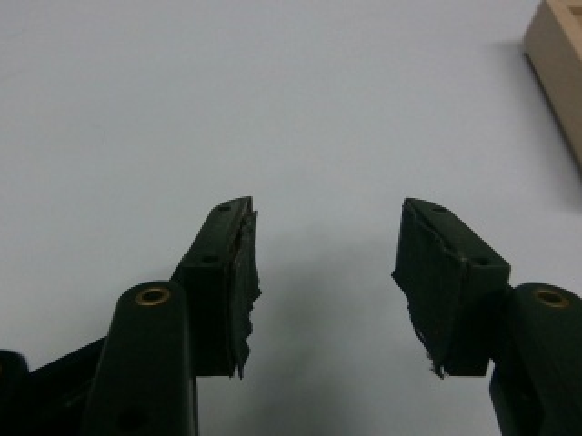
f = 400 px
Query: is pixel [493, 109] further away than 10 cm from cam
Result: Yes.
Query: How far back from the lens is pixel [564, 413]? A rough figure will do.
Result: 5 cm.
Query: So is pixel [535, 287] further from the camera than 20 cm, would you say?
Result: No.
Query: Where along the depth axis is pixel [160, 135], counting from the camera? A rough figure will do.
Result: 19 cm.
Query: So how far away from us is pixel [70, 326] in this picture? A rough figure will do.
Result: 14 cm.
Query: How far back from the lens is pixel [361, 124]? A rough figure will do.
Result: 20 cm.
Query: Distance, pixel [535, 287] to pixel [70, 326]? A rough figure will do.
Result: 14 cm.
